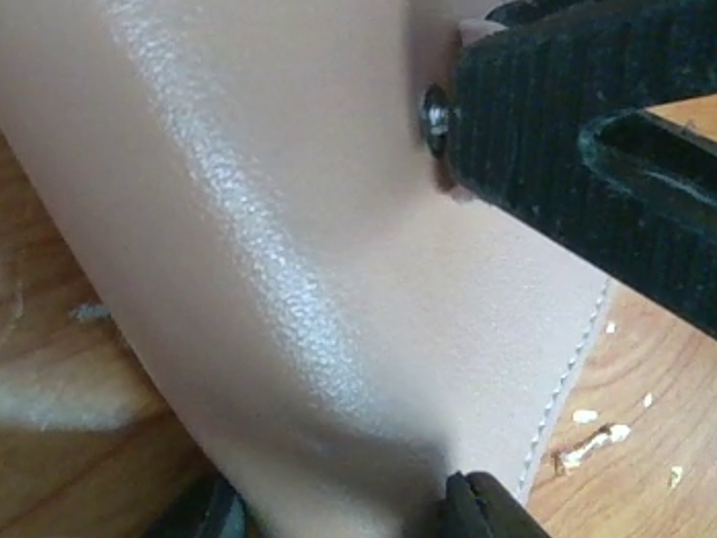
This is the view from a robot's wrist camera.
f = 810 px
The spot at 342,520 vs the spot at 165,103, which is nearer the lens?
Options: the spot at 165,103 | the spot at 342,520
the spot at 165,103
Estimate the distance that separates the spot at 642,87 and the spot at 165,103.
Options: 0.03 m | 0.04 m
0.04 m
Not the pixel distance, the real one: how far is the spot at 342,520 from the spot at 524,228?
Options: 0.02 m | 0.05 m | 0.11 m
0.05 m
Work out which of the spot at 144,270 and the spot at 524,228 is closer to the camera.
Options: the spot at 144,270 | the spot at 524,228
the spot at 144,270
What distance is the spot at 83,493 from the camera at?
Options: 0.03 m | 0.05 m | 0.02 m | 0.08 m
0.08 m
Find the distance between the spot at 83,493 and the spot at 144,270. A rough figure will do.
0.03 m
The spot at 642,87 — depth?
Options: 0.04 m | 0.07 m
0.07 m
Give me the range from the camera to the spot at 280,467.
Options: 0.63 m | 0.09 m | 0.17 m | 0.33 m
0.09 m
